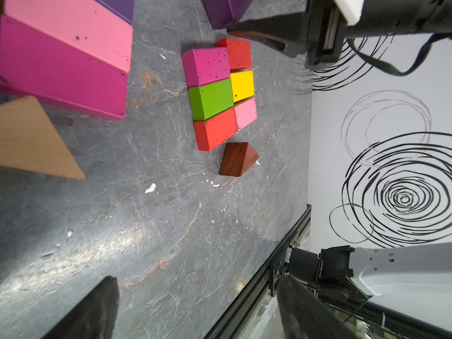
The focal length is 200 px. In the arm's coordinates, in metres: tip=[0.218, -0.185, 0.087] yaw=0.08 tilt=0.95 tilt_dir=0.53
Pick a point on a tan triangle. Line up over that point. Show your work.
Tan triangle: at (4, 138)
Going straight down, the gripper lands at: (110, 238)
Error right in the picture ≈ -0.054 m
Error up in the picture ≈ 0.064 m
Picture right, in the arm's axes = (cos(yaw), sin(yaw)) = (cos(0.08), sin(0.08)) = (0.997, 0.080)
Picture up, in the arm's axes = (-sin(yaw), cos(yaw)) = (-0.080, 0.997)
Move = error right × picture right + error up × picture up = -0.054 × (0.997, 0.080) + 0.064 × (-0.080, 0.997) = (-0.059, 0.059) m
Goal = tip + move = (0.218, -0.185) + (-0.059, 0.059) = (0.159, -0.126) m
Distance to move = √((-0.059)² + 0.059²) = 0.083 m
Lined up before the move (within 0.02 m)? 0.083 ≥ 0.02, so no
